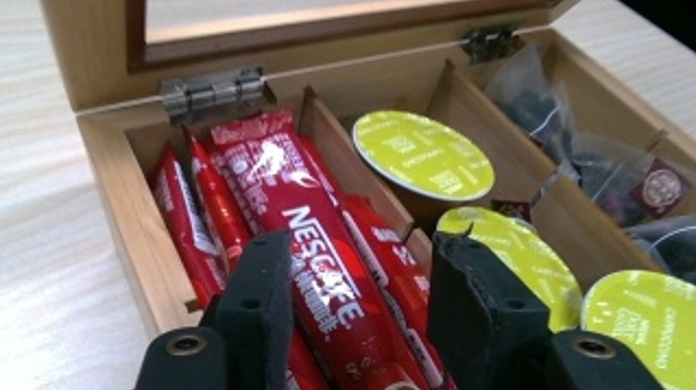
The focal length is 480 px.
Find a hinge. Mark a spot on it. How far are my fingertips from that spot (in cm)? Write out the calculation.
Where the fingertips would meet: pixel (363, 280), depth: about 11.4 cm
Hinge: pixel (195, 94), depth: about 16.1 cm
Ahead = object depth - fingertip depth = 16.1 - 11.4 = 4.7 cm
Right of the fingertips: about -5.3 cm
Down from the fingertips: about -6.0 cm
Straight-line distance = sqrt(ahead^2 + right^2 + down^2) = sqrt(4.7^2 + (-5.3)^2 + (-6.0)^2) = 9.3 cm
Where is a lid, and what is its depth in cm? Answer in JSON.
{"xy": [125, 49], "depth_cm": 13.2}
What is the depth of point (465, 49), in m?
0.209
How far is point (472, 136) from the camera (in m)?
0.202
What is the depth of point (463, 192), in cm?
15.6
